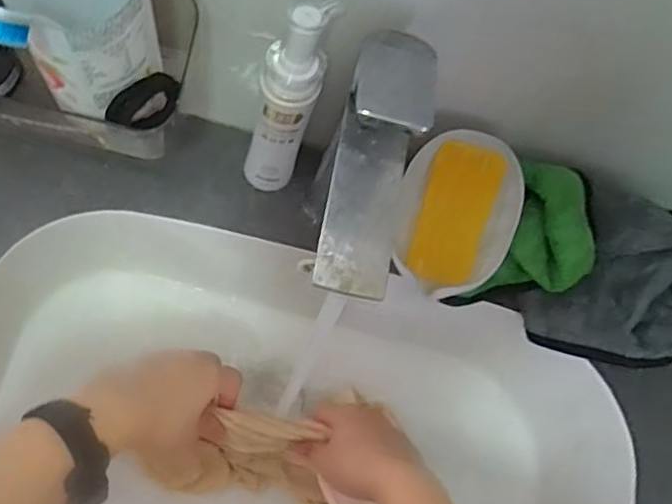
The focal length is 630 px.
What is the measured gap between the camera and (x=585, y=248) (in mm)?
498

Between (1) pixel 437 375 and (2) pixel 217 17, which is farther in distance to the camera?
(1) pixel 437 375

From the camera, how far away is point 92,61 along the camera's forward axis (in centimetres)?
35.2

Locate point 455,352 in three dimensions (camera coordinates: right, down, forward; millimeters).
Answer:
(102, 91, 605)

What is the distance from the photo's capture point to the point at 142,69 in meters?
0.391

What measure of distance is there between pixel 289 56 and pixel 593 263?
0.273 metres

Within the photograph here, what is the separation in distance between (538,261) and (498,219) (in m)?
0.048

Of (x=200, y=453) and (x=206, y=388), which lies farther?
(x=200, y=453)

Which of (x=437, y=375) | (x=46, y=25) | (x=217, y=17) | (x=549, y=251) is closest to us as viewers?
(x=46, y=25)

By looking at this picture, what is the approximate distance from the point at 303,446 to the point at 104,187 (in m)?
0.266

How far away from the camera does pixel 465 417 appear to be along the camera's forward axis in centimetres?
60.3

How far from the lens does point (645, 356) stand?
1.636ft

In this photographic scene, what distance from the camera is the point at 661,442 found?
53.2cm

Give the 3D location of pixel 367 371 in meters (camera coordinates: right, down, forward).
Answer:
(0.026, 0.116, 0.632)

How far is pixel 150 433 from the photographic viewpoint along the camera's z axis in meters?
0.406

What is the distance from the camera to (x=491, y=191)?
0.487m

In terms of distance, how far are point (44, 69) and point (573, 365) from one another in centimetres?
45.3

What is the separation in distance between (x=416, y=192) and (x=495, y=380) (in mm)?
202

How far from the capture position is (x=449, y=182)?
0.486 metres

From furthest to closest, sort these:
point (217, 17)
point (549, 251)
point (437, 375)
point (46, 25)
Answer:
point (437, 375), point (549, 251), point (217, 17), point (46, 25)

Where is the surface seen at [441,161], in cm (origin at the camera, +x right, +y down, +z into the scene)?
(7.1, -6.5, 48.5)

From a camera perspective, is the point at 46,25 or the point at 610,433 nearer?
the point at 46,25

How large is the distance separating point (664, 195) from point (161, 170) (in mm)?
385
